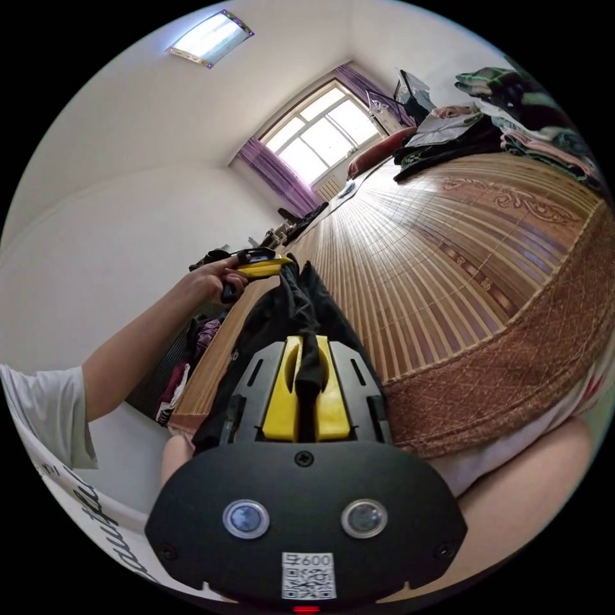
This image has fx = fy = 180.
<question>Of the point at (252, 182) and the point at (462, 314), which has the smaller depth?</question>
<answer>The point at (462, 314) is in front.</answer>
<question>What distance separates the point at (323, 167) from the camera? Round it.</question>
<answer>Estimated at 373 cm.</answer>
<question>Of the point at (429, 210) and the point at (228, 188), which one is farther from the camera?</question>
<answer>It would be the point at (228, 188).</answer>
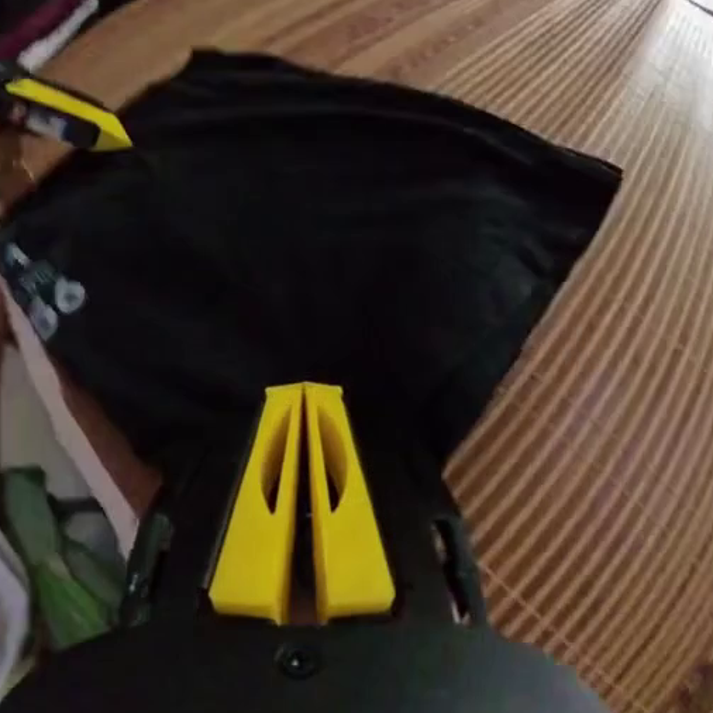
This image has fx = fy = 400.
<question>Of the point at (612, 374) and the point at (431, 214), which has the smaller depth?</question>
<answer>The point at (612, 374) is in front.</answer>
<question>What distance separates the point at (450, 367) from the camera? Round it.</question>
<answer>Estimated at 23 cm.</answer>
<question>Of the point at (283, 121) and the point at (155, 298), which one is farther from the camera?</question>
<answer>It would be the point at (283, 121).</answer>
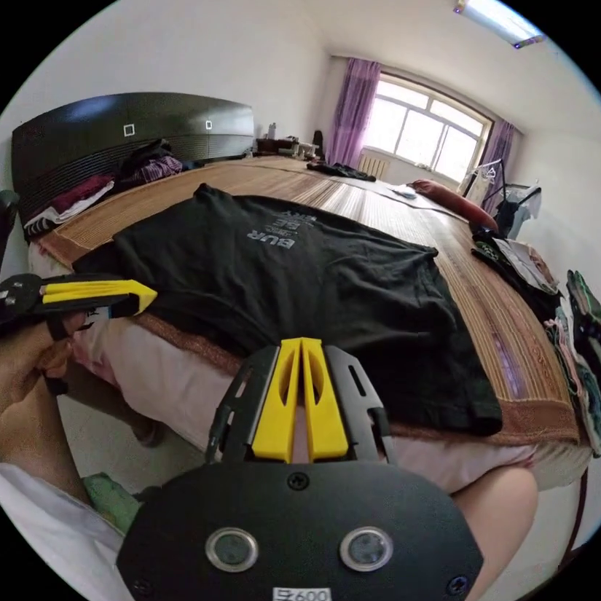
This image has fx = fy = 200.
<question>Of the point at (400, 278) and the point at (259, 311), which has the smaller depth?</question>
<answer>The point at (259, 311) is in front.</answer>
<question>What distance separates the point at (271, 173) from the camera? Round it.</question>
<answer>Estimated at 104 cm.</answer>
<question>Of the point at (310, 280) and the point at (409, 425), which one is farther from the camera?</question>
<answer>It would be the point at (310, 280).</answer>
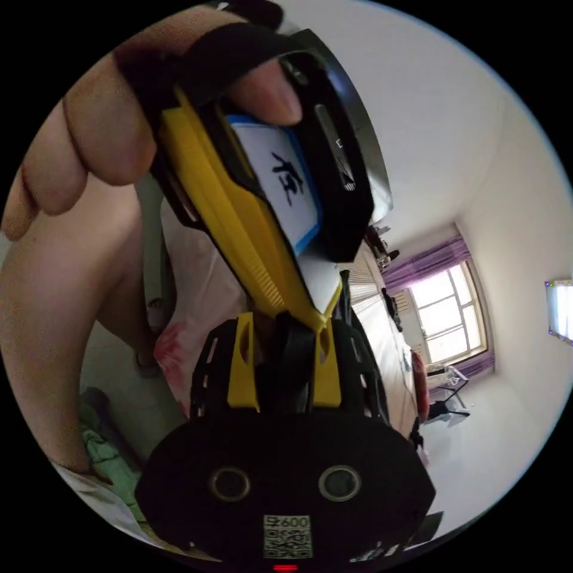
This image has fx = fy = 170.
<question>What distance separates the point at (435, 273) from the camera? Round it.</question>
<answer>Estimated at 342 cm.</answer>
